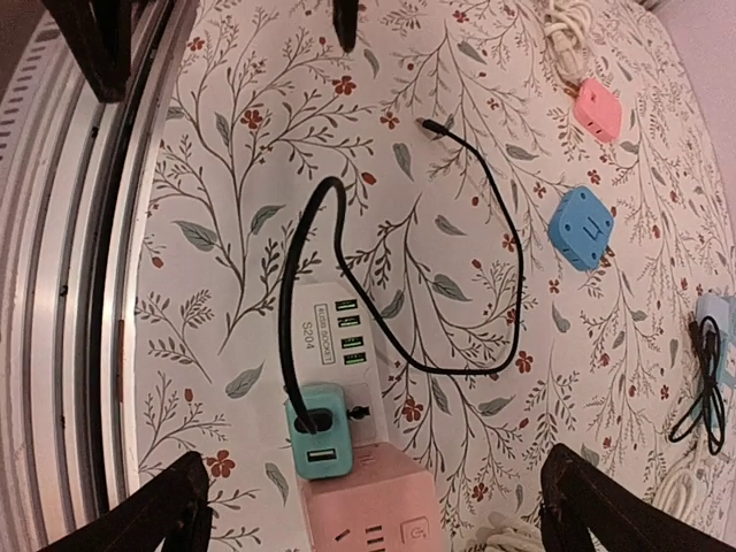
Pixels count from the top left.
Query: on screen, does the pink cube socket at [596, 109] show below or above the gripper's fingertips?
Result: The pink cube socket at [596, 109] appears above the gripper's fingertips in the shot.
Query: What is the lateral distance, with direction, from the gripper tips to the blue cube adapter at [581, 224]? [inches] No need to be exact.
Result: Roughly 7 in to the right for the blue cube adapter at [581, 224].
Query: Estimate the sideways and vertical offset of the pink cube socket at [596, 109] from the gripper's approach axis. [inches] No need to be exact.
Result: Aligning the claw with the pink cube socket at [596, 109] in the gripper's own frame takes 9 in to the right and 4 in up.
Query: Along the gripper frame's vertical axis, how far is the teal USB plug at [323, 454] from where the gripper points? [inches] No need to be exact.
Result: The gripper's vertical error to the teal USB plug at [323, 454], expressed in its own frame, is 2 in down.
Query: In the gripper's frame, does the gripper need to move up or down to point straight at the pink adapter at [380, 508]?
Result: In the gripper's frame, pointing straight at the pink adapter at [380, 508] requires the gripper to move down.
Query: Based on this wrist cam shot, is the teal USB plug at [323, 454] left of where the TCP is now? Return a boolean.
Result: true
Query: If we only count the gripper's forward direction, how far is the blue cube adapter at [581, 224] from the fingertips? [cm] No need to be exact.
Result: About 22 cm along the axis.
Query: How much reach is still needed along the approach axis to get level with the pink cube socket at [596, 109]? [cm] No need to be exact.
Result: Roughly 31 cm.
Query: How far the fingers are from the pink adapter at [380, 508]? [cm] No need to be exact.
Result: It measures 8 cm.
